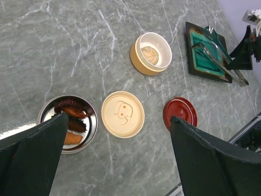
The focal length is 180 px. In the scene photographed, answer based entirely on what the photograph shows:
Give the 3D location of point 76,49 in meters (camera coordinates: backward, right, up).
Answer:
(-0.447, -0.136, 0.121)

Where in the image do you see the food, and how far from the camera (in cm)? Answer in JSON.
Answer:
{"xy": [73, 124], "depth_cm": 36.1}

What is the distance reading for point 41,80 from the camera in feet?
1.276

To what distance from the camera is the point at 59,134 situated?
13.1cm

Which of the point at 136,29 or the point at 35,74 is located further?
the point at 136,29

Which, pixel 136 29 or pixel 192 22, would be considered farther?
pixel 192 22

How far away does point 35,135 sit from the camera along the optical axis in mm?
97

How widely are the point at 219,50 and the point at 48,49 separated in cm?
60.2

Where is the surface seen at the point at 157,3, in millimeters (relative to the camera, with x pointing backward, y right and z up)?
(-642, 97, 339)

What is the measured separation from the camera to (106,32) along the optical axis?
504 mm

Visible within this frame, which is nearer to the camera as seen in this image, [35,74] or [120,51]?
[35,74]

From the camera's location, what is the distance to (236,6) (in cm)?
84.4

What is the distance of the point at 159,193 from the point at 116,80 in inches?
12.06

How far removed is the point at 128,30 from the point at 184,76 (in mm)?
235

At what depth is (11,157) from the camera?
76 millimetres

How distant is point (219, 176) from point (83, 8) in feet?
1.740

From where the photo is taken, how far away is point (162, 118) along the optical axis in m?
0.516

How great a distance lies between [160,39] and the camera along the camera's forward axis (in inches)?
20.63
